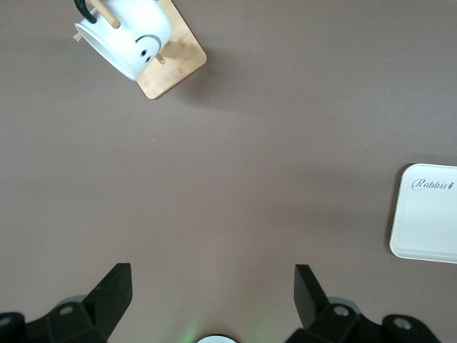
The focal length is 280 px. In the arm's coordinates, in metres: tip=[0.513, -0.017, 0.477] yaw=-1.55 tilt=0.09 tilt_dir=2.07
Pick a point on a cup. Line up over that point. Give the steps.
Cup: at (124, 39)
Going straight down, the gripper lands at: (243, 174)
Gap right in the picture ≈ -0.129 m
Gap up in the picture ≈ 0.204 m
Picture right, in the arm's axes = (cos(yaw), sin(yaw)) = (cos(-1.55), sin(-1.55)) = (0.021, -1.000)
Picture up, in the arm's axes = (-sin(yaw), cos(yaw)) = (1.000, 0.021)
Move = gap right × picture right + gap up × picture up = -0.129 × (0.021, -1.000) + 0.204 × (1.000, 0.021) = (0.201, 0.133) m
Goal = tip + move = (0.513, -0.017) + (0.201, 0.133) = (0.714, 0.116) m
Distance to move = √(0.201² + 0.133²) = 0.241 m
Lined up already (within 0.02 m)? 0.241 ≥ 0.02, so no
